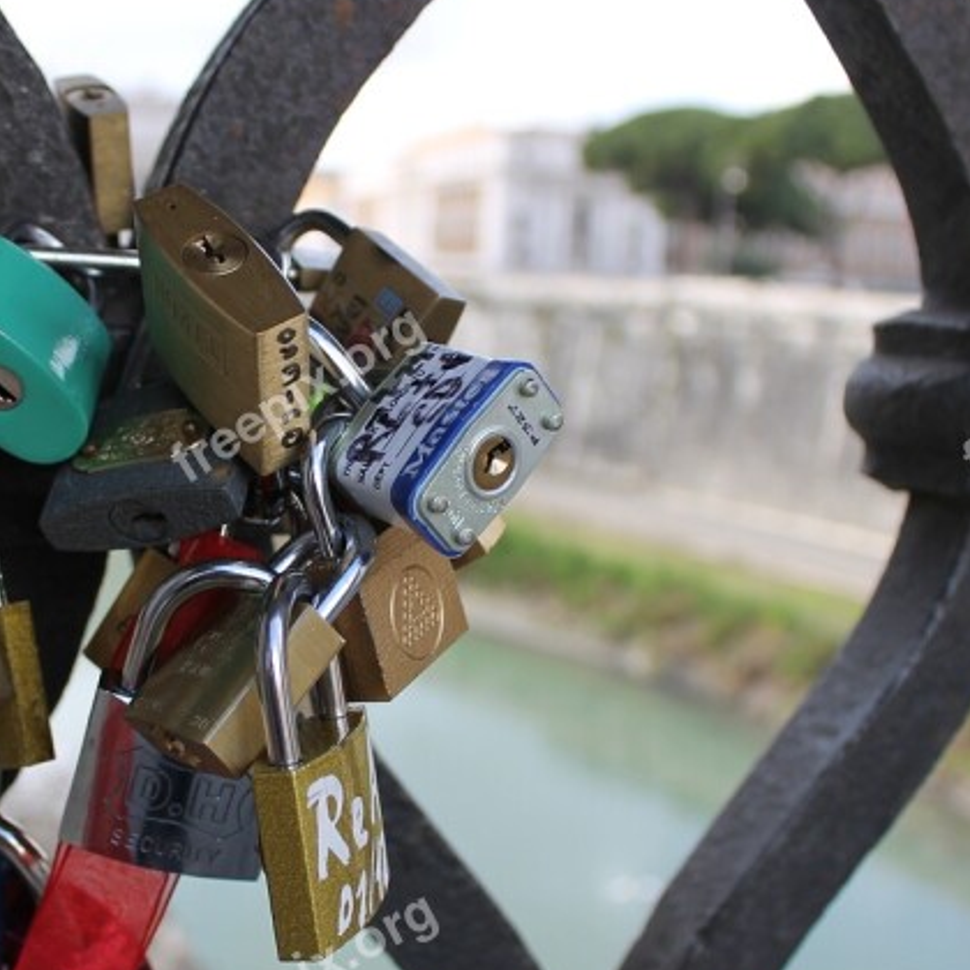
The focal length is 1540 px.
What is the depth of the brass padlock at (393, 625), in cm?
33.0
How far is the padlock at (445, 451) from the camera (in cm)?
29.2
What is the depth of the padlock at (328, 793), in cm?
29.9
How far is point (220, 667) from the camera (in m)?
0.306
